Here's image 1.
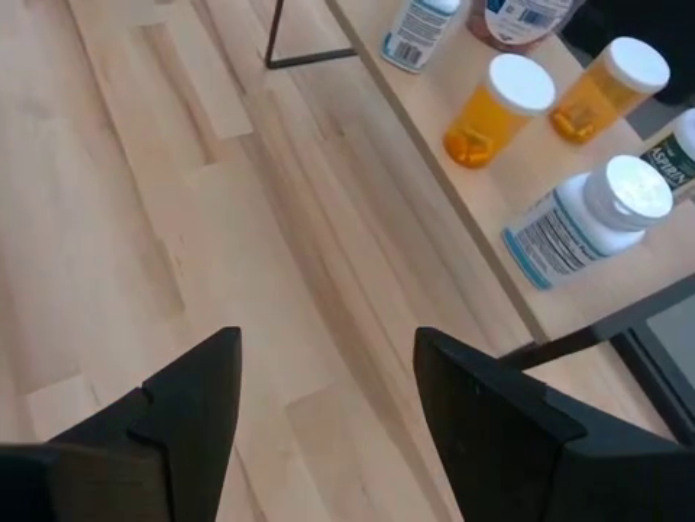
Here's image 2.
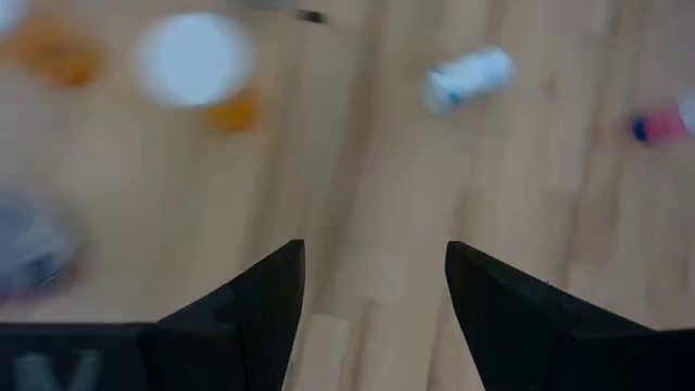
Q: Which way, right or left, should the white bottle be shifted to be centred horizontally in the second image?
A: left
